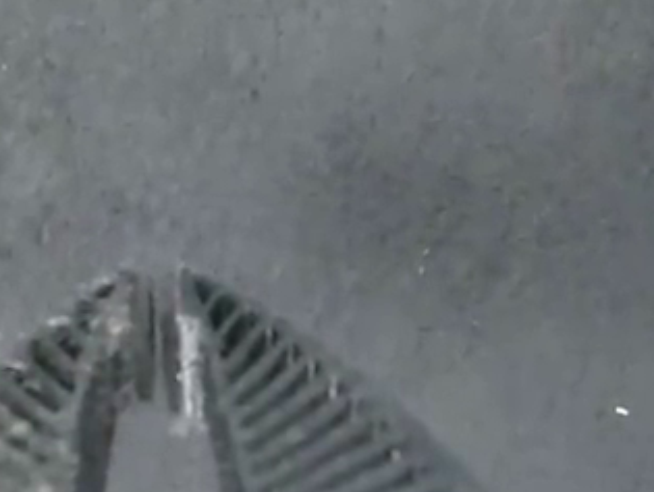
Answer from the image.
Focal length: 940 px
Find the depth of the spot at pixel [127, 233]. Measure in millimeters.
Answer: 177 millimeters
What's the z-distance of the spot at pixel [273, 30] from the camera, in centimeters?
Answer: 17.7 centimeters
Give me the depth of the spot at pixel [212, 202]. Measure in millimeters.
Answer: 179 millimeters
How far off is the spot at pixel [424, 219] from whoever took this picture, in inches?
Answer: 7.4 inches
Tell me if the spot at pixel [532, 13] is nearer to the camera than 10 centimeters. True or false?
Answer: False
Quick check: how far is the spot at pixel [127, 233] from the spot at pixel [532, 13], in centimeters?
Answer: 9.0 centimeters
